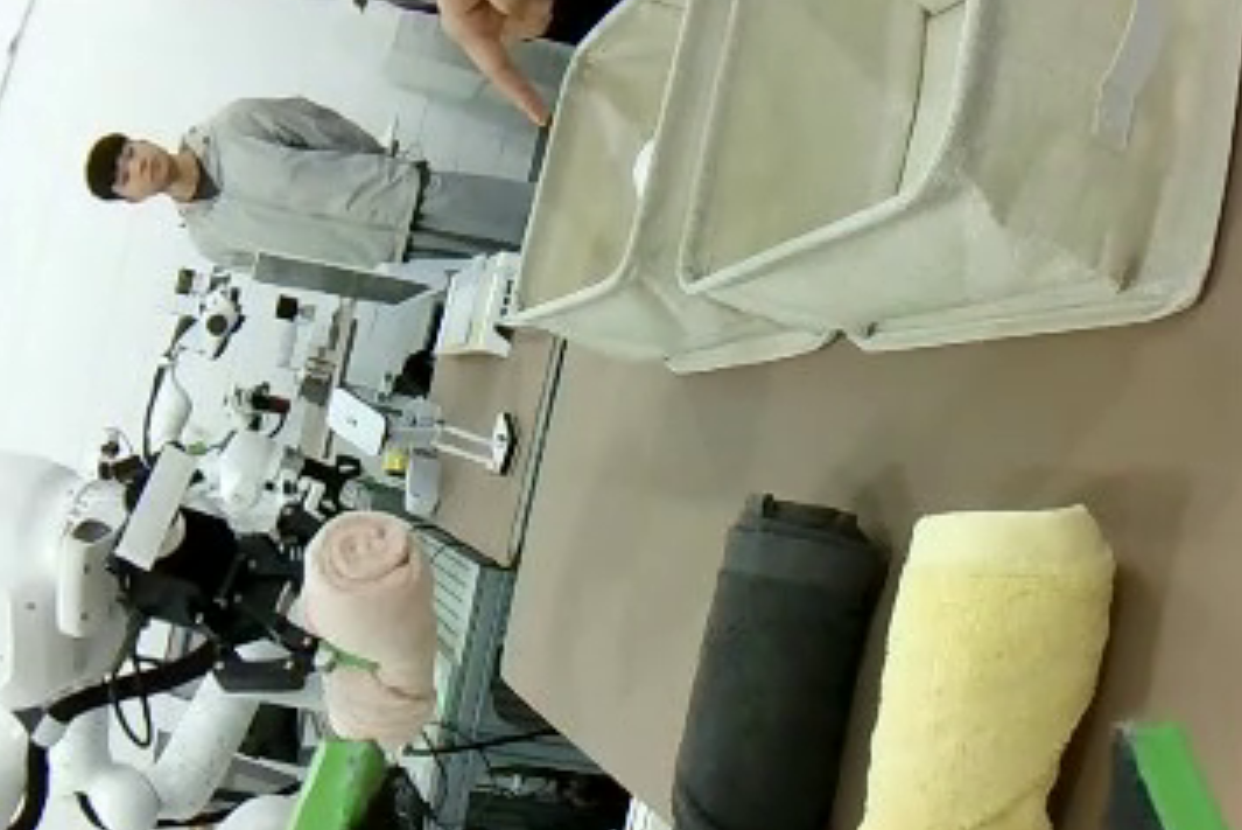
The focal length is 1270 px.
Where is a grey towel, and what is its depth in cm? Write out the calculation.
Position in the image: (778, 702)
Opposite edges: (690, 694), (847, 728)
Apparent span = √((847 − 690)² + (728 − 694)²) = 161 px
True span ≈ 8.0 cm
Depth = focal length × true span / apparent span = 1270 × 8.0 / 161 = 63.1 cm
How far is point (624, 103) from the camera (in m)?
0.94
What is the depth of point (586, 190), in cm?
93.0
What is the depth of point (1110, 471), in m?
0.51
